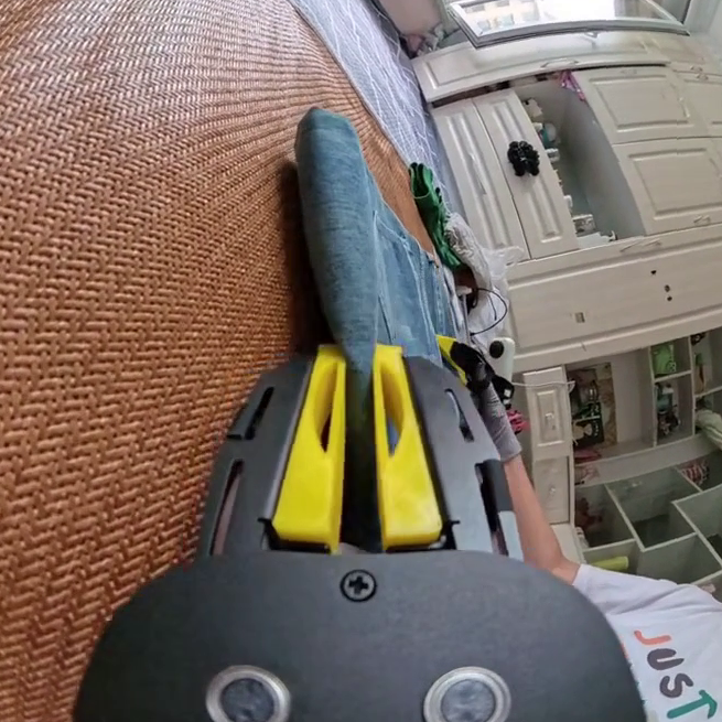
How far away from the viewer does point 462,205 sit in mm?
1738

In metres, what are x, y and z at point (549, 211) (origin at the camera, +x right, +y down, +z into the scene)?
(1.143, -0.894, 1.538)

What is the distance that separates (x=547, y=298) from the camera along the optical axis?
1.590 m

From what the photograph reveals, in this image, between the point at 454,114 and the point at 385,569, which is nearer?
the point at 385,569

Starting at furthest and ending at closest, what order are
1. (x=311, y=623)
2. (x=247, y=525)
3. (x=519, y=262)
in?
(x=519, y=262) > (x=247, y=525) > (x=311, y=623)

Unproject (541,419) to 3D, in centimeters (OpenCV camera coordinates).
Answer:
(105.8, 35.0, 162.8)

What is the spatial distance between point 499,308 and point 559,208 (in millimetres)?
827

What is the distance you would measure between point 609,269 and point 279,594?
2085mm

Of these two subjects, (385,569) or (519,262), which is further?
(519,262)

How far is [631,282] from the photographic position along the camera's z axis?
53.74 inches

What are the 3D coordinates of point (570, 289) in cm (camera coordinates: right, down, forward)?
(121.6, -40.4, 153.0)

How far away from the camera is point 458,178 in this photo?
1.736 m

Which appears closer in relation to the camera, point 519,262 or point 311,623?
point 311,623

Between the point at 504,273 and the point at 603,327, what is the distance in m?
0.678

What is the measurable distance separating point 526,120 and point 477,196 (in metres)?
0.712

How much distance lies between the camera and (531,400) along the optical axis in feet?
5.422

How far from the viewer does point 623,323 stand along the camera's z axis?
55.43 inches

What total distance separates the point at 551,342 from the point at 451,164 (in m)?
1.294

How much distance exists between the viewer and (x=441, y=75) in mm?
1651

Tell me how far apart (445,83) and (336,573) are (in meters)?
2.648

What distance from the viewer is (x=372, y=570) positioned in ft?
0.167

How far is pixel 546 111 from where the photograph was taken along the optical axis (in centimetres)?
167.9

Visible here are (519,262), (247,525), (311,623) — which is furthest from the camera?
(519,262)
